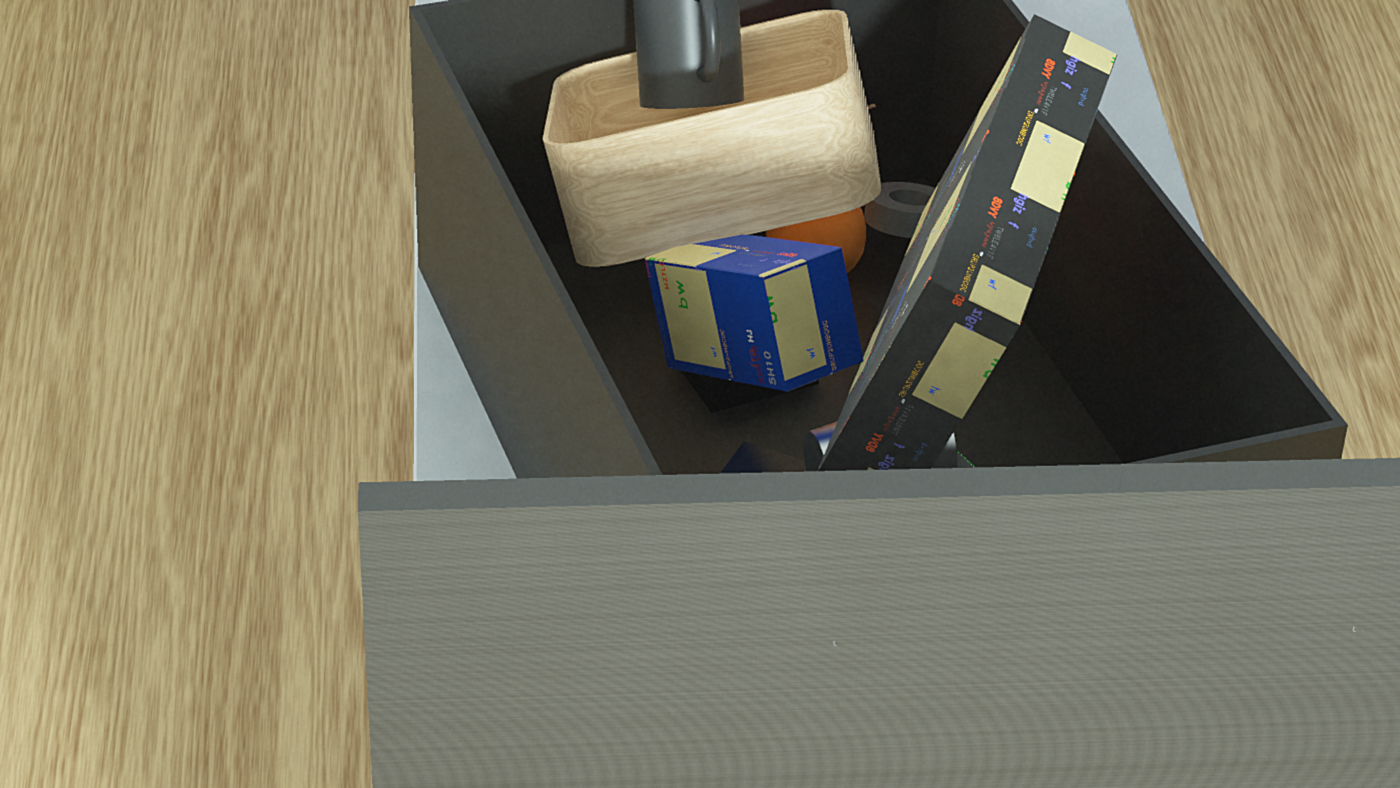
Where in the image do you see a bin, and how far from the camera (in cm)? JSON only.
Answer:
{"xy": [716, 150], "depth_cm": 206.4}

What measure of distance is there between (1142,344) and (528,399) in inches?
15.87

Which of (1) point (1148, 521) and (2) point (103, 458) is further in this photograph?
(2) point (103, 458)

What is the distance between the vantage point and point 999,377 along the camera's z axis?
7.368 feet

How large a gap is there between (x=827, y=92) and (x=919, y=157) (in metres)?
0.380

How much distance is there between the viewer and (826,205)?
6.812ft

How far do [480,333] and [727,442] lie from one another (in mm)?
183

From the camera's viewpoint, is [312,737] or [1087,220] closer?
[1087,220]

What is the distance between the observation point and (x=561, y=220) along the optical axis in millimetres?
2346

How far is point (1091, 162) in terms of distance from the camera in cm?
213.2

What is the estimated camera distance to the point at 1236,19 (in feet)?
12.909

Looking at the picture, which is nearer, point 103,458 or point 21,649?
point 21,649

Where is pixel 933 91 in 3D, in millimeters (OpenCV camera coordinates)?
(173, -224, 2384)

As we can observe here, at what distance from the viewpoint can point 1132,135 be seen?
2494 mm

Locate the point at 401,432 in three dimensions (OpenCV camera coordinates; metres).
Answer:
(-0.303, 0.039, 3.269)

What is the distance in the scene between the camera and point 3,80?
375.9 cm

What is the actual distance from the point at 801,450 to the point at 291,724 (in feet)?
3.005

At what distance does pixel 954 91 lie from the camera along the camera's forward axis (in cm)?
234.4
